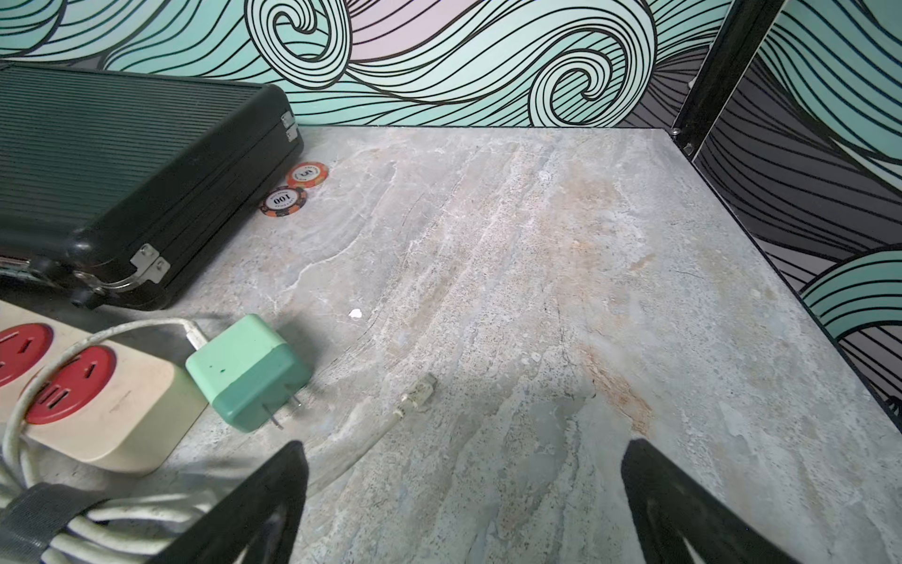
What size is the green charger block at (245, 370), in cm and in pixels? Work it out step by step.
Real size: about 5.1 cm
Opposite edges: (216, 337), (278, 407)
Apparent size = sqrt((278 - 216)^2 + (407 - 337)^2) = 94 px
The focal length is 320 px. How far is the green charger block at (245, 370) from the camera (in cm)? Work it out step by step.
Depth = focal length * real size / apparent size = 320 * 5.1 / 94 = 17.4 cm
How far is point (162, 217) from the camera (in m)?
0.199
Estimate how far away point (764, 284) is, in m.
0.253
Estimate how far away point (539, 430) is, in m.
0.179
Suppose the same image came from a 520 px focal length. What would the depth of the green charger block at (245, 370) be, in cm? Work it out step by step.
Depth = focal length * real size / apparent size = 520 * 5.1 / 94 = 28.2 cm
